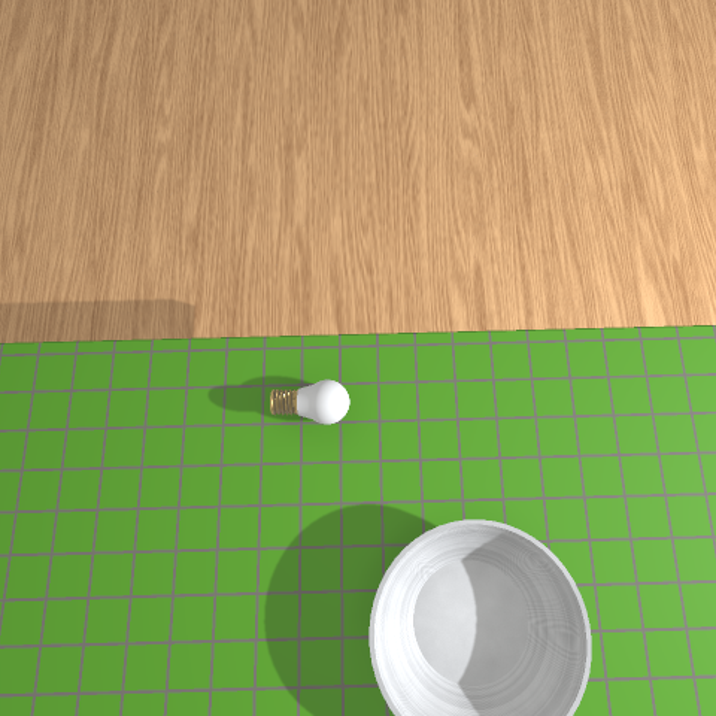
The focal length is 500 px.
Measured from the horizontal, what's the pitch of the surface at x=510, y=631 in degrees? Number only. 0
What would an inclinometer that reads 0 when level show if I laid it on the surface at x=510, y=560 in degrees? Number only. 48
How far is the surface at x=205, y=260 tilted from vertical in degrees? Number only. 90
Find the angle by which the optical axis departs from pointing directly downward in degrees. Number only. 14
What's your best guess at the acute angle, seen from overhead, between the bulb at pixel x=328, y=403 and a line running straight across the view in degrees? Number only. 1
